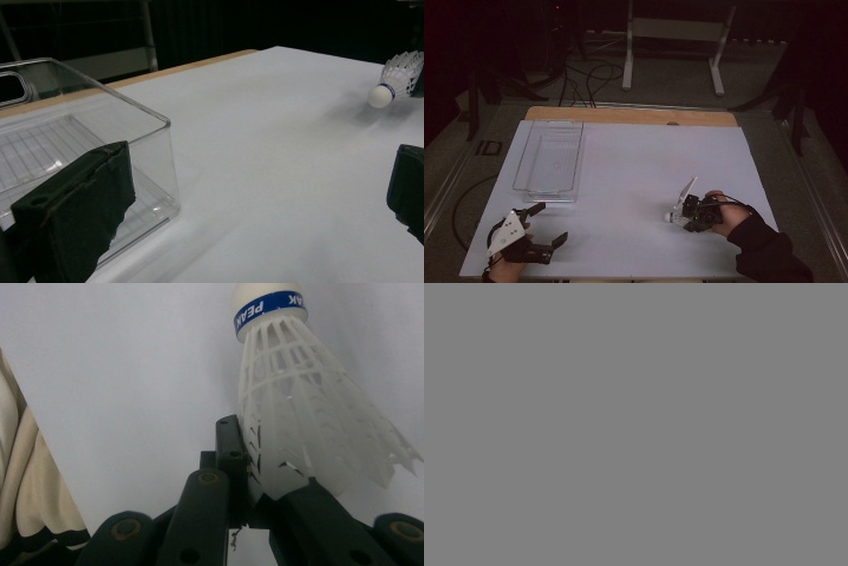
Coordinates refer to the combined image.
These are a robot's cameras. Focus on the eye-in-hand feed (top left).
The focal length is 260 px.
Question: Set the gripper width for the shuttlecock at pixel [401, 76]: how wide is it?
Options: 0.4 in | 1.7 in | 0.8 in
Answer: 1.7 in

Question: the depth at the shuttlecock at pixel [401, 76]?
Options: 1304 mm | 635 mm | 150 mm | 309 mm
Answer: 309 mm

